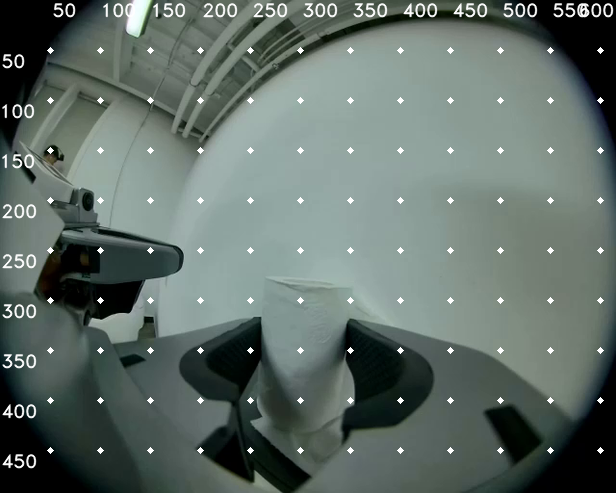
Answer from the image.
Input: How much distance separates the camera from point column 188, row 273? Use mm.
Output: 397 mm
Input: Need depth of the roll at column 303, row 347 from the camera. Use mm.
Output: 74 mm
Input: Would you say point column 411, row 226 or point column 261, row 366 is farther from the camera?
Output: point column 411, row 226
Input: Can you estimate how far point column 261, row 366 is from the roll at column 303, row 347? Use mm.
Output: 43 mm
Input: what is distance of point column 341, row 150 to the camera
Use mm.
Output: 174 mm
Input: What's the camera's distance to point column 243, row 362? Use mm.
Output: 65 mm
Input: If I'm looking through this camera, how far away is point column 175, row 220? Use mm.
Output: 732 mm
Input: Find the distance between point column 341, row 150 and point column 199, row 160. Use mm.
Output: 1354 mm
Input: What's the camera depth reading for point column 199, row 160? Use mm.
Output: 935 mm
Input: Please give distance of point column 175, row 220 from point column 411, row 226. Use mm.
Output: 1137 mm
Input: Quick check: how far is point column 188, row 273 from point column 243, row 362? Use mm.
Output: 491 mm
